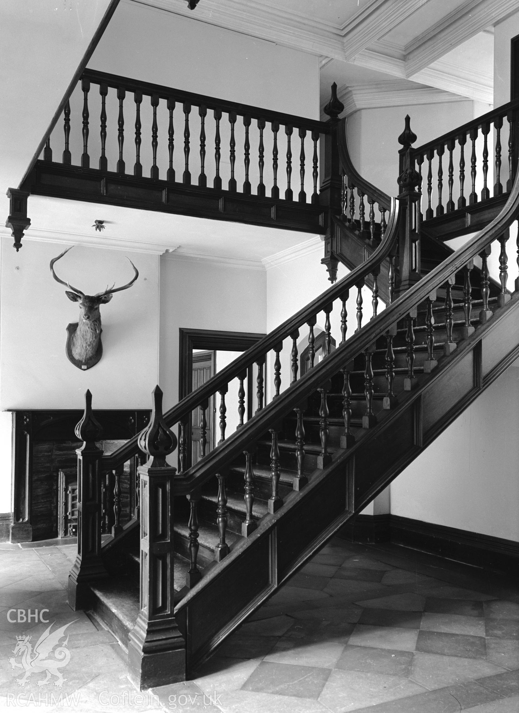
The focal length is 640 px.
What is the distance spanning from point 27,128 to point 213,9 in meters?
4.09

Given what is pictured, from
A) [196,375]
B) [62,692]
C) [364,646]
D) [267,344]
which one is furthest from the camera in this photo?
[196,375]

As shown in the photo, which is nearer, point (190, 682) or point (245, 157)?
point (190, 682)

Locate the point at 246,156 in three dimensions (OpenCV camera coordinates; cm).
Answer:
(-13, -201, 643)

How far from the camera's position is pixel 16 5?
274 centimetres

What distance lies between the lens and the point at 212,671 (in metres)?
3.52

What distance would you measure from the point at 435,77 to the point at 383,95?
93 centimetres

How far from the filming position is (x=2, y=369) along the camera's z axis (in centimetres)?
697

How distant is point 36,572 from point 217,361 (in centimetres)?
627

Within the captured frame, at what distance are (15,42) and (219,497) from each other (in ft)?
8.37

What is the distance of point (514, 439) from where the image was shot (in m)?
5.68

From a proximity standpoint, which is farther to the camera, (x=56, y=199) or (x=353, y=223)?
(x=353, y=223)

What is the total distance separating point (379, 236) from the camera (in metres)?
6.57

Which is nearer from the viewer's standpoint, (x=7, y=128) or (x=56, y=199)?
(x=7, y=128)

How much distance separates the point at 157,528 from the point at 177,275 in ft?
16.9

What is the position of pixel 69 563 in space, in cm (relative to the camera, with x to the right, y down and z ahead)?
(-175, 191, 590)

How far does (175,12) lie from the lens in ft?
24.2

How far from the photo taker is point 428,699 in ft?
10.5

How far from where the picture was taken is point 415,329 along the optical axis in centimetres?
530

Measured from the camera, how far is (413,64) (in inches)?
315

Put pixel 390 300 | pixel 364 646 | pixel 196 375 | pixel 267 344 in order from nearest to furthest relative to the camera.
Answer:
1. pixel 364 646
2. pixel 267 344
3. pixel 390 300
4. pixel 196 375

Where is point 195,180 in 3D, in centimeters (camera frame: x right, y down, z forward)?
(-77, -212, 769)

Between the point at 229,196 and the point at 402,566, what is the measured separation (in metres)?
3.90
